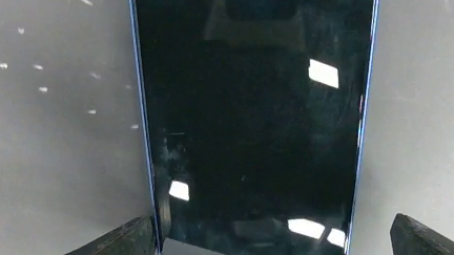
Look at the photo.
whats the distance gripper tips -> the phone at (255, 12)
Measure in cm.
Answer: The phone is 7.3 centimetres away.
